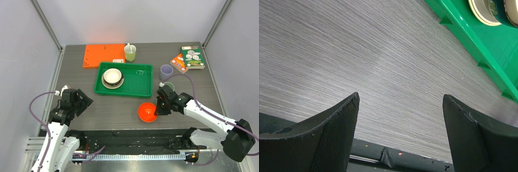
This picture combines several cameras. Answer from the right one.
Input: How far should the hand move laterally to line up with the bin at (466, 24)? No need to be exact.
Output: Best guess: 8 centimetres right.
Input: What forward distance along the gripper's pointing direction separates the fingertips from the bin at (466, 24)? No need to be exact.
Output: Roughly 12 centimetres.
